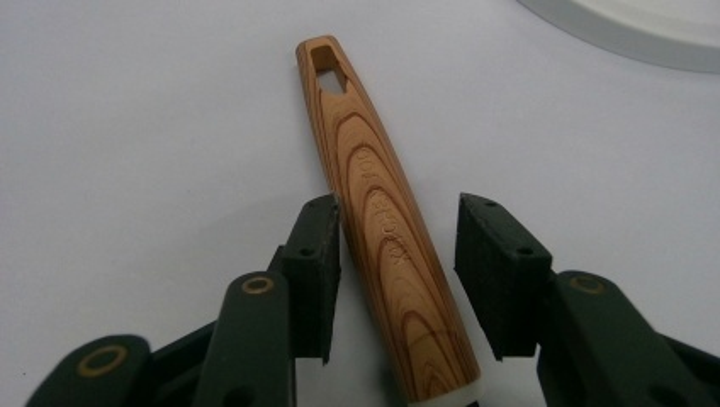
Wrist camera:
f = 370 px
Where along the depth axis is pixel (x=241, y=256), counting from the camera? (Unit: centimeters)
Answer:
Close to 11.6 cm.
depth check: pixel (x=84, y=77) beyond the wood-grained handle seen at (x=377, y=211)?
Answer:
yes
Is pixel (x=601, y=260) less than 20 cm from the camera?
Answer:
yes
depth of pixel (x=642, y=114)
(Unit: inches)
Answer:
Close to 5.3 in.
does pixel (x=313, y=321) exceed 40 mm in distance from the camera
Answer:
yes
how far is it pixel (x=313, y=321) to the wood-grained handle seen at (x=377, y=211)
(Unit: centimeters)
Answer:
The distance is about 3.9 cm.
